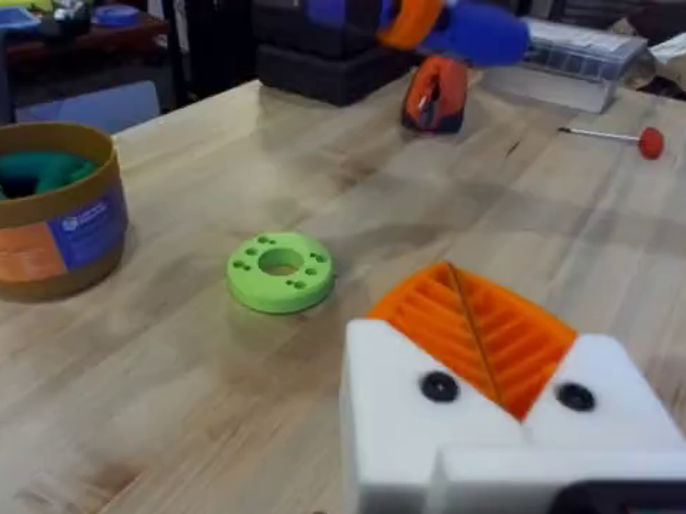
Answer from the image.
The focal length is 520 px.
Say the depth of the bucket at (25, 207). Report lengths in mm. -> 349 mm.
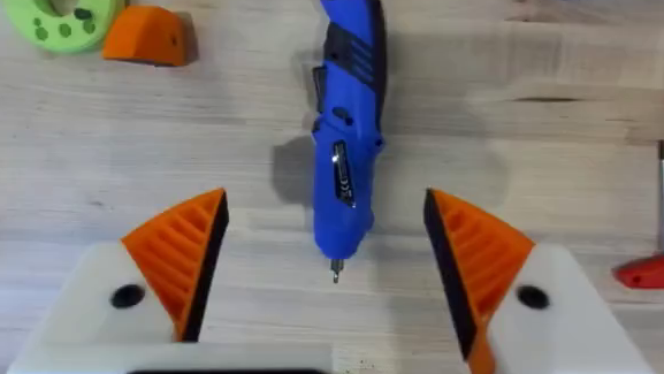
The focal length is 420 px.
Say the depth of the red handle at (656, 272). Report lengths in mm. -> 356 mm.
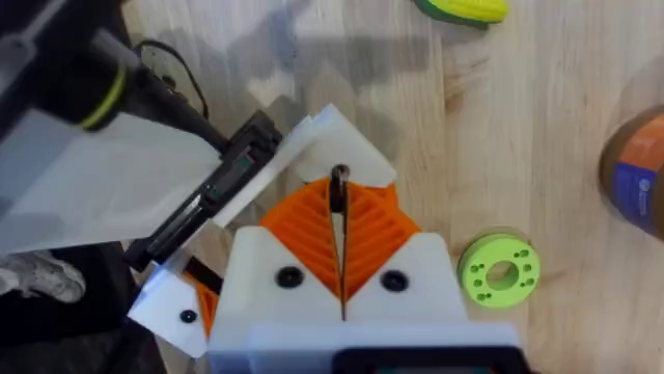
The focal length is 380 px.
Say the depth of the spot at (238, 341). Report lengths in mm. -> 103 mm.
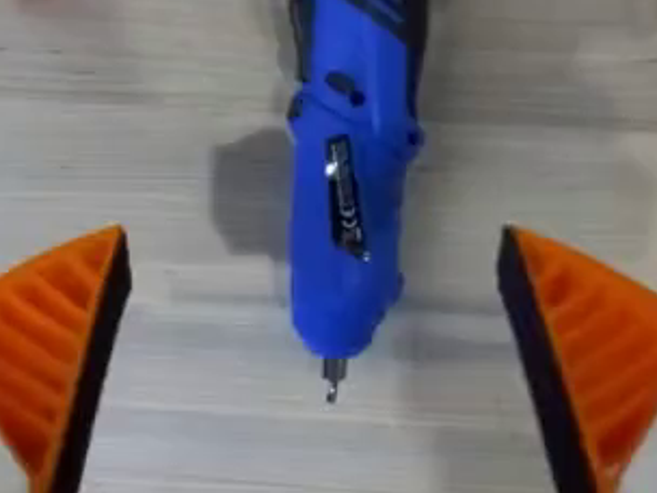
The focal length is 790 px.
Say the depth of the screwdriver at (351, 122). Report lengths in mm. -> 305 mm.
